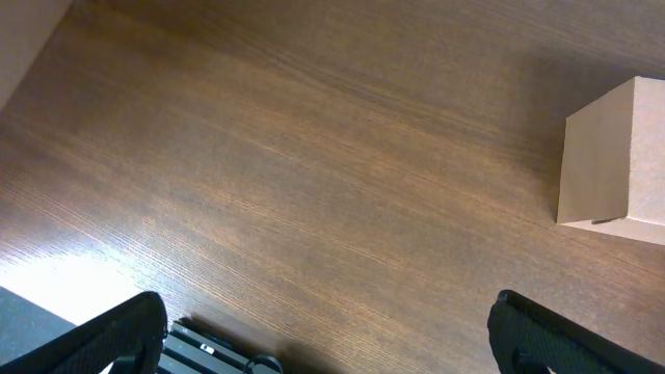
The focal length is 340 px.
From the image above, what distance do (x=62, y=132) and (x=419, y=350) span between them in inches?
20.21

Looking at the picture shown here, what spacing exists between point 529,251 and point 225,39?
1.510 feet

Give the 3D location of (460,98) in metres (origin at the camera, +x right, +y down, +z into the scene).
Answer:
(0.157, -0.111, 0.418)

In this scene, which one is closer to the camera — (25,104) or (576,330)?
(576,330)

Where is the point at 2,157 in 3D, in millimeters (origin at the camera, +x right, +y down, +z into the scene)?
(-426, -39, 430)

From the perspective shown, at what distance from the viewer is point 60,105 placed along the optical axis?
44.1 cm

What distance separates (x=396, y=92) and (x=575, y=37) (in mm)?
243

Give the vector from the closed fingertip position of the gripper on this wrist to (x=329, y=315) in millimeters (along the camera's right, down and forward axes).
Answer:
(-4, 108, 278)

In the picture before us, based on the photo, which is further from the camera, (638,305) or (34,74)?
(34,74)

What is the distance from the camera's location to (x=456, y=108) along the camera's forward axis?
416mm

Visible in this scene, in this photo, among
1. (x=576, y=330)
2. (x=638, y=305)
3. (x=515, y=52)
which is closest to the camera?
(x=576, y=330)

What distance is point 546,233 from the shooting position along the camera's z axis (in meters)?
0.38

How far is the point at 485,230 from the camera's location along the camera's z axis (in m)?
0.38

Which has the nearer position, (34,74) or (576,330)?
(576,330)

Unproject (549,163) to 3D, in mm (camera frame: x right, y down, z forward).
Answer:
(255, -29, 397)

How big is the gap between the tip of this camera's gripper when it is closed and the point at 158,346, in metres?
0.05

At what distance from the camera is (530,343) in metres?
0.08

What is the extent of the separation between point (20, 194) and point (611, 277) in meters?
0.71

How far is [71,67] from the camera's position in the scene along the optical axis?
45.3 centimetres

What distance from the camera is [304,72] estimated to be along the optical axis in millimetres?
435

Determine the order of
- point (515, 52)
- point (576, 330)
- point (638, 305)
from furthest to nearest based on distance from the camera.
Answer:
point (515, 52) > point (638, 305) > point (576, 330)

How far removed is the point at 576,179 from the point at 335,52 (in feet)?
1.05

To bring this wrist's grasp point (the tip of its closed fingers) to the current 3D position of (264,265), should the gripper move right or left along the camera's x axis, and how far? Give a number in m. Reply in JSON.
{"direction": "left", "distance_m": 0.079}

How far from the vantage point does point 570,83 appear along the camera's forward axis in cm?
41.6

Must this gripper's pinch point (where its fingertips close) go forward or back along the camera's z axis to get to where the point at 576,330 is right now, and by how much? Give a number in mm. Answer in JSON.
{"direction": "back", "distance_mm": 27}

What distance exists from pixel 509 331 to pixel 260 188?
0.35m

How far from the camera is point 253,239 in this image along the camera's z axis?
15.52 inches
